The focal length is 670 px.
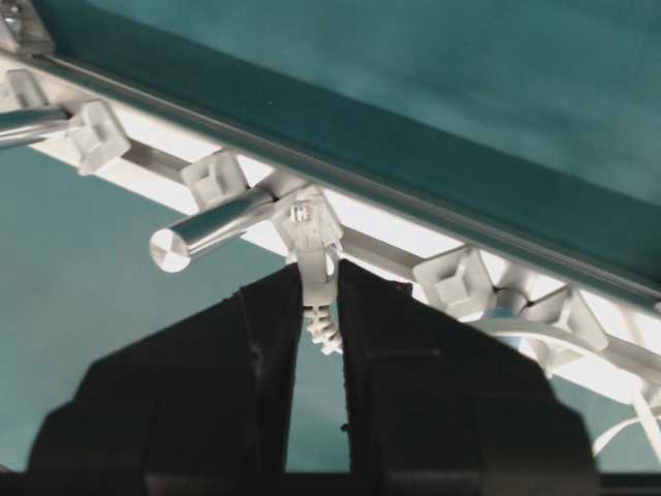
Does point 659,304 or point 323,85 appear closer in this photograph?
point 659,304

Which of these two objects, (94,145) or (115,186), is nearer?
(94,145)

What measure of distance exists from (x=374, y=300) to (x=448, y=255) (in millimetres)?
83

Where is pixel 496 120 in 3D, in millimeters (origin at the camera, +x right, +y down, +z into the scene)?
(53, -43, 210)

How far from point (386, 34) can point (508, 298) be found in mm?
93

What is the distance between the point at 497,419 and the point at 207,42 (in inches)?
7.93

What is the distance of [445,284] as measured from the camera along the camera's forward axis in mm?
193

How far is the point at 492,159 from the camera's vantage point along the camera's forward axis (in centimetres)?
21.4

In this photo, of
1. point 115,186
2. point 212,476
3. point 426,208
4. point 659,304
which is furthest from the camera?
point 115,186

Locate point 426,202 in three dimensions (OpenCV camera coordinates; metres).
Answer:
(0.032, -0.018, 0.217)

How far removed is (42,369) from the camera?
325 millimetres

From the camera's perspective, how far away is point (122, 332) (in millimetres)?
297

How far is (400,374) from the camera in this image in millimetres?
85

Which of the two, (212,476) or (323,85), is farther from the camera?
(323,85)

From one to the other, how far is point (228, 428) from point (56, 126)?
18.7 cm

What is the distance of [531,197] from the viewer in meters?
0.213

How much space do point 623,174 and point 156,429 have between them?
0.564 feet

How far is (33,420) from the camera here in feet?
1.109

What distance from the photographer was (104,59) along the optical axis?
260 millimetres

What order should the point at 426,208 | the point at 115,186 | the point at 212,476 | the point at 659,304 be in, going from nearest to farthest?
the point at 212,476
the point at 659,304
the point at 426,208
the point at 115,186

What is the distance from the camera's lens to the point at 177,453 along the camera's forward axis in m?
0.070

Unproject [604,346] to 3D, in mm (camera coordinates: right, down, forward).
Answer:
(77, 25, 185)

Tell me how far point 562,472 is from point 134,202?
234 mm
